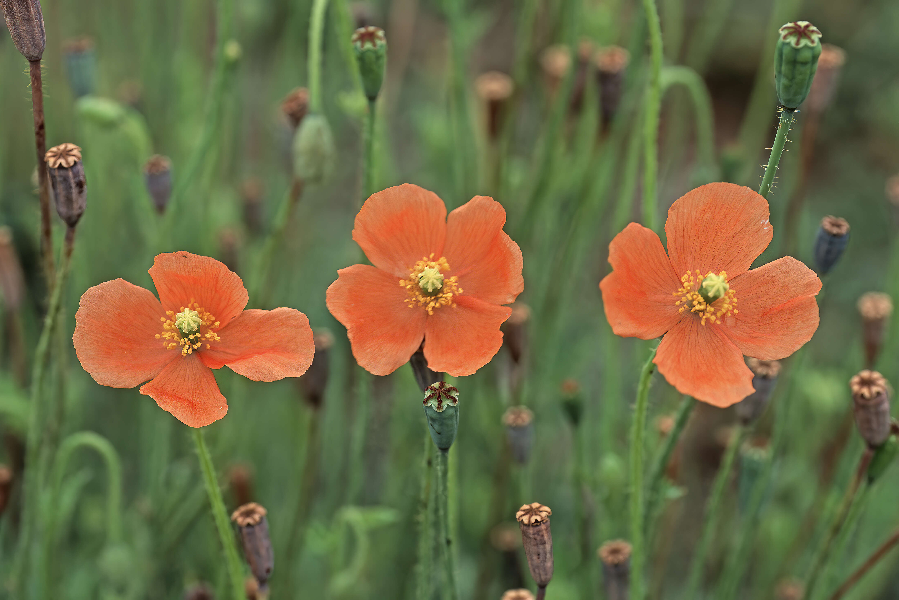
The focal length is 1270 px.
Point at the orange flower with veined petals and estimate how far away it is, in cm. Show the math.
Position in the image: (186, 336)
Endpoints: (75, 327), (314, 345)
Apparent size = √((314 − 75)² + (345 − 327)²) = 240 px
Real size ≈ 4.6 cm
Depth = focal length × real size / apparent size = 1270 × 4.6 / 240 = 24.3 cm
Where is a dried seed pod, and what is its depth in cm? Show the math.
Position in the image: (537, 541)
Endpoints: (531, 503), (544, 586)
Apparent size = √((544 − 531)² + (586 − 503)²) = 84 px
Real size ≈ 1.6 cm
Depth = focal length × real size / apparent size = 1270 × 1.6 / 84 = 24.2 cm
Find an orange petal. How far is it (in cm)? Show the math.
Position in the image: (639, 285)
Endpoints: (634, 223), (644, 338)
Apparent size = √((644 − 634)² + (338 − 223)²) = 115 px
Real size ≈ 2.2 cm
Depth = focal length × real size / apparent size = 1270 × 2.2 / 115 = 24.3 cm
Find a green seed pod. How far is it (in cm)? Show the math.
Position in the image: (796, 62)
Endpoints: (788, 108), (802, 21)
Apparent size = √((802 − 788)² + (108 − 21)²) = 88 px
Real size ≈ 1.6 cm
Depth = focal length × real size / apparent size = 1270 × 1.6 / 88 = 23.1 cm
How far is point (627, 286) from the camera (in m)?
0.23
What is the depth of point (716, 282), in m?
0.24
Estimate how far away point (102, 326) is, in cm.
24.0
